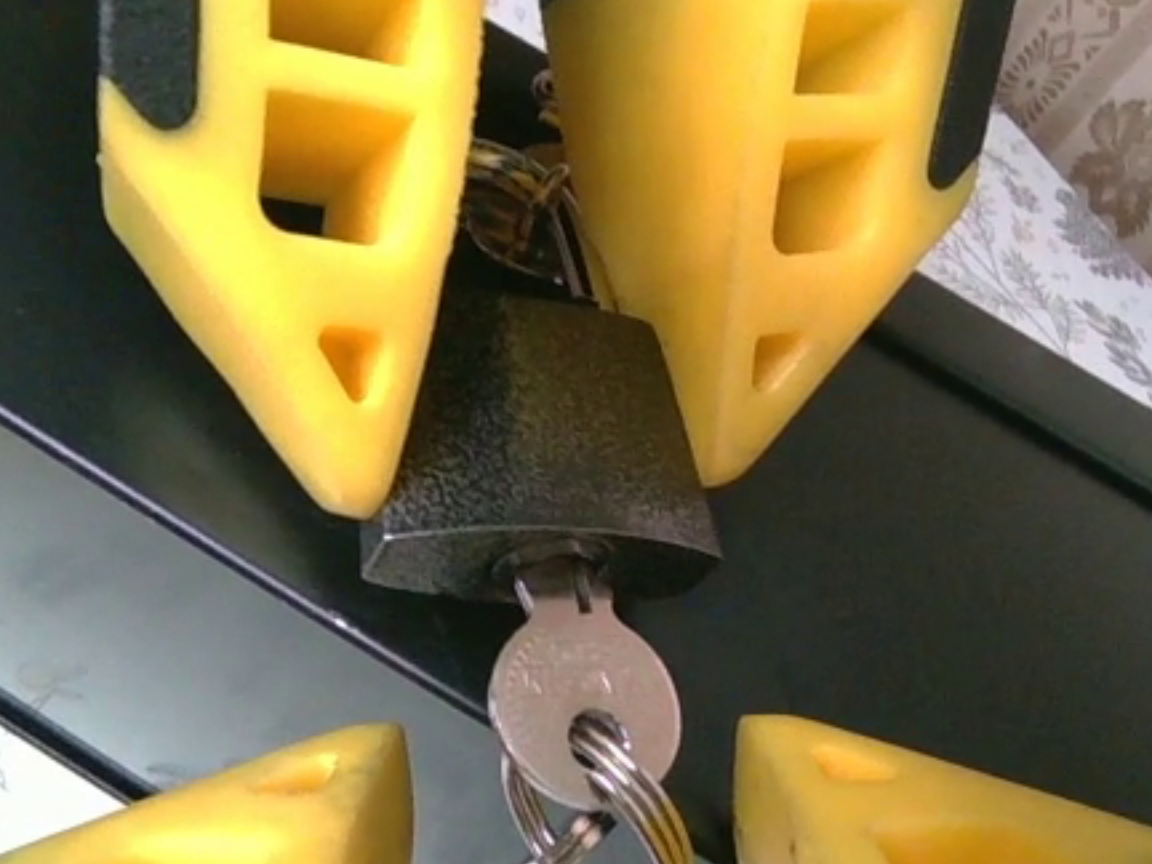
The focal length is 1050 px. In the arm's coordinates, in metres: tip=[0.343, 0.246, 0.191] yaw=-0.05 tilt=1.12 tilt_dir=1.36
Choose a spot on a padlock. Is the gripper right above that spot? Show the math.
Padlock: at (542, 438)
Spot straight below the gripper: (575, 769)
Offset right in the picture ≈ -0.009 m
Offset up in the picture ≈ 0.023 m
Picture right, in the arm's axes = (cos(yaw), sin(yaw)) = (cos(-0.05), sin(-0.05)) = (0.999, -0.050)
Picture up, in the arm's axes = (-sin(yaw), cos(yaw)) = (0.050, 0.999)
Move = offset right × picture right + offset up × picture up = -0.009 × (0.999, -0.050) + 0.023 × (0.050, 0.999) = (-0.008, 0.023) m
Goal = tip + move = (0.343, 0.246) + (-0.008, 0.023) = (0.335, 0.269) m
Distance to move = √((-0.008)² + 0.023²) = 0.024 m
Lined up (within 0.02 m)? 0.024 ≥ 0.02, so no
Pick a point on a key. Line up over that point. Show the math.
Key: at (580, 689)
Spot straight below the gripper: (575, 769)
Offset right in the picture ≈ -0.004 m
Offset up in the picture ≈ 0.003 m
Picture right, in the arm's axes = (cos(yaw), sin(yaw)) = (cos(-0.05), sin(-0.05)) = (0.999, -0.050)
Picture up, in the arm's axes = (-sin(yaw), cos(yaw)) = (0.050, 0.999)
Move = offset right × picture right + offset up × picture up = -0.004 × (0.999, -0.050) + 0.003 × (0.050, 0.999) = (-0.004, 0.003) m
Goal = tip + move = (0.343, 0.246) + (-0.004, 0.003) = (0.339, 0.249) m
Distance to move = √((-0.004)² + 0.003²) = 0.005 m
Lined up before the move (within 0.02 m)? 0.005 < 0.02, so yes
